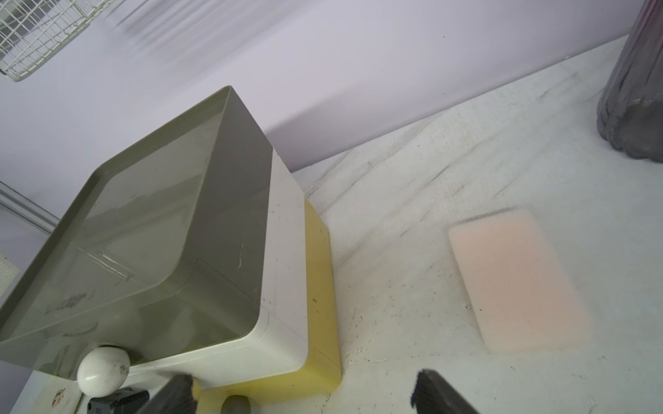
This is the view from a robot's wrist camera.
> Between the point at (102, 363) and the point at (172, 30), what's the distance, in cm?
about 40.1 centimeters
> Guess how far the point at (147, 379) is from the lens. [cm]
about 22.2 centimeters
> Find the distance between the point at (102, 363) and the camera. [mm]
about 164 millimeters
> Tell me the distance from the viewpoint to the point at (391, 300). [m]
about 0.316 meters
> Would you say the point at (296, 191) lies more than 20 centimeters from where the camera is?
yes
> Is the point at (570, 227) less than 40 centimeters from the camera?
yes
